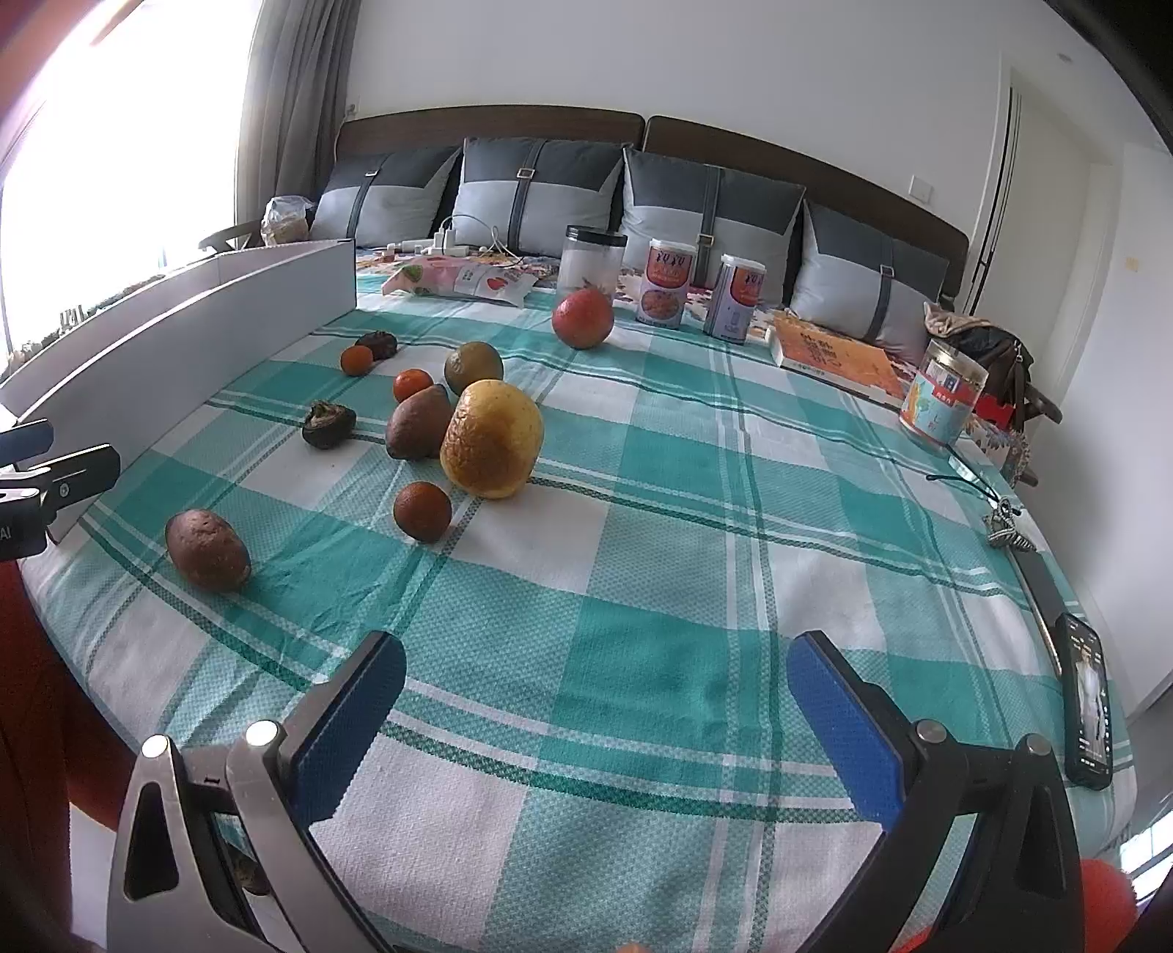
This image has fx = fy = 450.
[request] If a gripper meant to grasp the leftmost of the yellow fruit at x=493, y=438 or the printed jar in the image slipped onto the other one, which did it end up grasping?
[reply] the printed jar
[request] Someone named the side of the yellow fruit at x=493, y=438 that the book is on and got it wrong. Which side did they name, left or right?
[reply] left
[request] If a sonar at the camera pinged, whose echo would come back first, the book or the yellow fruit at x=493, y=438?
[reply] the yellow fruit
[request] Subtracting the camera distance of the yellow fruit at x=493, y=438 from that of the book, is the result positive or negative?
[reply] positive
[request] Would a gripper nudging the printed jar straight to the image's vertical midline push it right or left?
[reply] left
